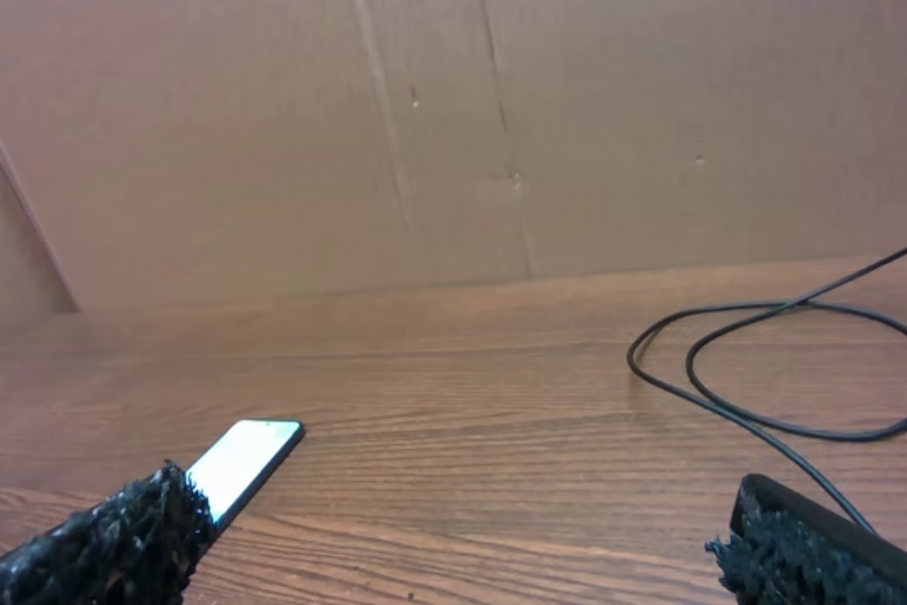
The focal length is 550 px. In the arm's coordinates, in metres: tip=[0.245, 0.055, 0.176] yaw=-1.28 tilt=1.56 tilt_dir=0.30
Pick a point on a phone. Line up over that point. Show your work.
Phone: pixel (230, 471)
Spot straight below the gripper: below the image
Error right in the image: about -0.231 m
Error up in the image: about 0.253 m
Image right, in the arm's axes = (cos(yaw), sin(yaw)) = (cos(-1.28), sin(-1.28)) = (0.287, -0.958)
Image up, in the arm's axes = (-sin(yaw), cos(yaw)) = (0.958, 0.287)
Move = error right * image right + error up * image up = -0.231 * (0.287, -0.958) + 0.253 * (0.958, 0.287) = (0.176, 0.294) m
New position = tip + move = (0.245, 0.055) + (0.176, 0.294) = (0.421, 0.349) m
Distance to move = sqrt(0.176^2 + 0.294^2) = 0.343 m
Already lined up (within 0.02 m)? 0.343 >= 0.02, so no
